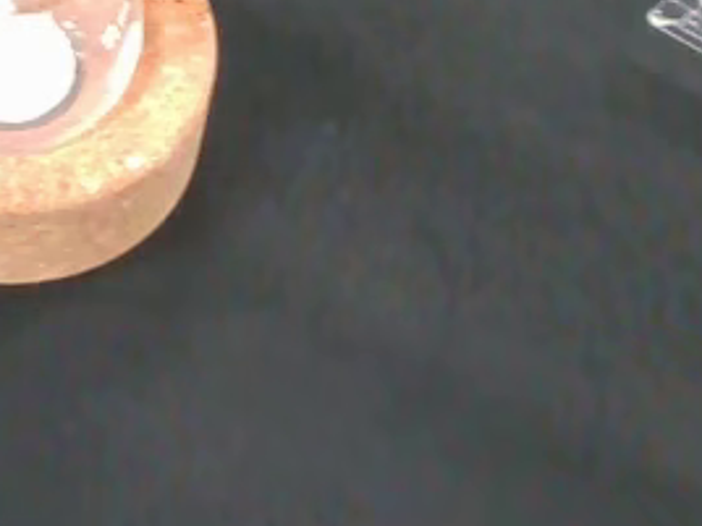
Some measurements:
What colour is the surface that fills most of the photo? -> The surface is dark grey, almost black.
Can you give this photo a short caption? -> Objects at the edges of a dark surface
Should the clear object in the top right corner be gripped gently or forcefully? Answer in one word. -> Gently
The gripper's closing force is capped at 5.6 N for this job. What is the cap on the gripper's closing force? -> The closing force is capped at 5.6 N.
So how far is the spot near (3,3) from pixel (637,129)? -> Looks like 5.8 in.
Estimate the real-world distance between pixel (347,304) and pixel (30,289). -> 2.5 in or so.
